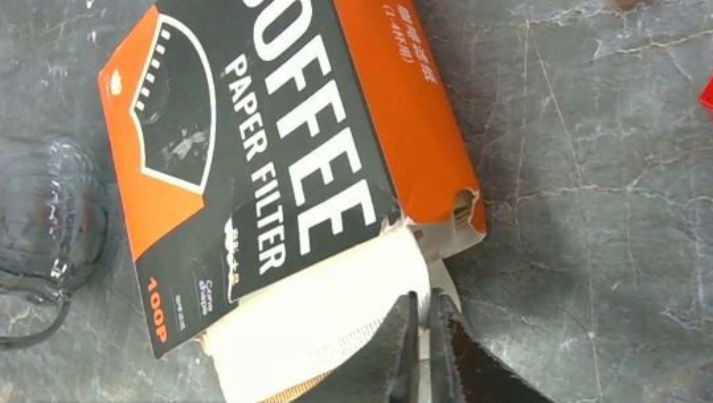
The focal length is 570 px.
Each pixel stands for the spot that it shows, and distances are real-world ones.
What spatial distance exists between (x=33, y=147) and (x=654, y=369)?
1.134 ft

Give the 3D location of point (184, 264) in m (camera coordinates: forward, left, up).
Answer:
(0.214, 0.061, -0.023)

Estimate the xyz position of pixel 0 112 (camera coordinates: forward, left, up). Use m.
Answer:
(0.508, 0.285, 0.070)

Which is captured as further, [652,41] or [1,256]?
[1,256]

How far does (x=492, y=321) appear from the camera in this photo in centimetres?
18.9

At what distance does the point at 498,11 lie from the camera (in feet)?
0.66

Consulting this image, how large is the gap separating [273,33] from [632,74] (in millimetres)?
115

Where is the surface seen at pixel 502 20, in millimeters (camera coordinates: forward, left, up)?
(200, -51, 63)

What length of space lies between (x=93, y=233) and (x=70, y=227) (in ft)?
0.04

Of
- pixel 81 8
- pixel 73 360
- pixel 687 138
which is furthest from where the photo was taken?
pixel 81 8

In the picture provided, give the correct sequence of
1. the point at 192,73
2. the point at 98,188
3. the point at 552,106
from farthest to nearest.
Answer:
the point at 98,188 → the point at 192,73 → the point at 552,106

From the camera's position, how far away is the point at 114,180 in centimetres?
37.3

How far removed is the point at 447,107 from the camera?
187 mm

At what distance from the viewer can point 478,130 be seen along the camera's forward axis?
0.20 m

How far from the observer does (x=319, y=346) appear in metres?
0.18

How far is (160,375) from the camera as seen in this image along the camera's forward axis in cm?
32.1

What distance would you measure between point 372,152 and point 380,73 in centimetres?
2.7

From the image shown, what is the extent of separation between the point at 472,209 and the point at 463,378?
0.10 metres

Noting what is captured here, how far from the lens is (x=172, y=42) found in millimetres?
231

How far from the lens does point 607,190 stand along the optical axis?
0.17 m

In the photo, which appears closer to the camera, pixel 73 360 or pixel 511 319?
pixel 511 319

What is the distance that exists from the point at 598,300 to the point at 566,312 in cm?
1.1

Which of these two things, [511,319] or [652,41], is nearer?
[652,41]
